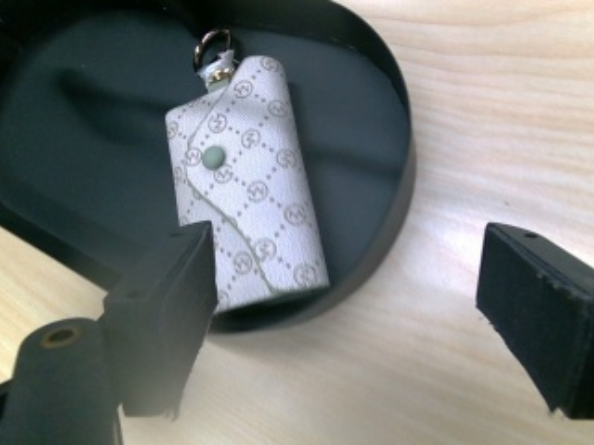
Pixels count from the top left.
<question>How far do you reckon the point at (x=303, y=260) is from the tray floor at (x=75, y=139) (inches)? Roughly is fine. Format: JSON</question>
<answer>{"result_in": 7}</answer>
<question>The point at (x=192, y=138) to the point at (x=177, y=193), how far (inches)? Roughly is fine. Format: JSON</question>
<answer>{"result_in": 1}</answer>
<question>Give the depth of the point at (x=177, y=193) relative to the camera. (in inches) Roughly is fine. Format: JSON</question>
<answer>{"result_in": 7}</answer>
